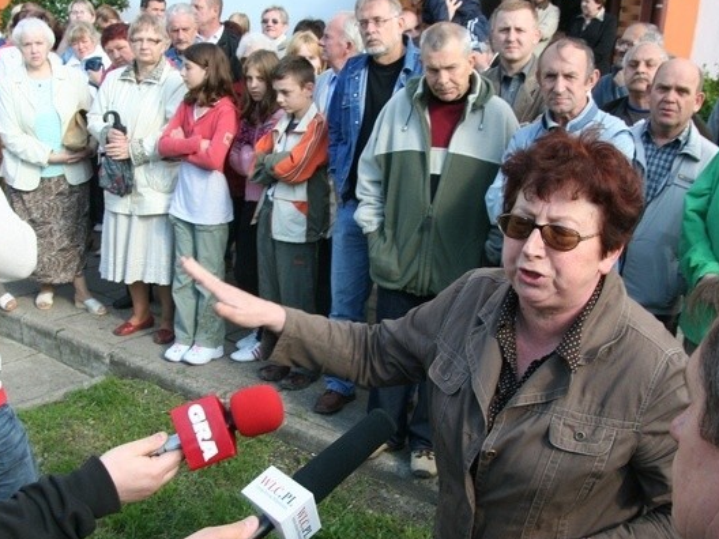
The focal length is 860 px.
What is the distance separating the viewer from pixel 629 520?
2.14 meters

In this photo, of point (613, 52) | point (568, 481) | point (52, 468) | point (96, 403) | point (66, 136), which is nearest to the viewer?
point (568, 481)

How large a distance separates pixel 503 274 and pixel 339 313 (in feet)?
9.45

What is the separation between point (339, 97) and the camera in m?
5.16

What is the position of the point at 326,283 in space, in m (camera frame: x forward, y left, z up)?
(5.58, 0.22, -0.09)

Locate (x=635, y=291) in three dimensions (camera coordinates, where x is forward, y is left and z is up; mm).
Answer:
(4090, -1291, -107)

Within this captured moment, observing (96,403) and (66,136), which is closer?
(96,403)

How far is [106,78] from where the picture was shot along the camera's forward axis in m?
6.21

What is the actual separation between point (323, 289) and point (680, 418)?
4.33m

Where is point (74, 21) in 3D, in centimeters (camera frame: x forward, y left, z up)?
(886, 292, 254)

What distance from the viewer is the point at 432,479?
4301 mm

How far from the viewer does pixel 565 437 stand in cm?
200

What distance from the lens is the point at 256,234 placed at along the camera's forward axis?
19.3 feet

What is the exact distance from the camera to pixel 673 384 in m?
2.02

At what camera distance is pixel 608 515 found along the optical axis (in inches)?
83.2

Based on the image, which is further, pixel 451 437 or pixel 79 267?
pixel 79 267

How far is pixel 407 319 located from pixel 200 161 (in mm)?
3362

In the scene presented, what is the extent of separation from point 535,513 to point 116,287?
5.71 m

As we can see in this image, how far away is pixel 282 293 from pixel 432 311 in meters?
3.09

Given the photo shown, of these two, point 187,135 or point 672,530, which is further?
point 187,135

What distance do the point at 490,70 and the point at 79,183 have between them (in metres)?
3.13

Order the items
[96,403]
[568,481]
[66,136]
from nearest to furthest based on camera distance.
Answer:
1. [568,481]
2. [96,403]
3. [66,136]

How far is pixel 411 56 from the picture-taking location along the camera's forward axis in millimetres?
5211
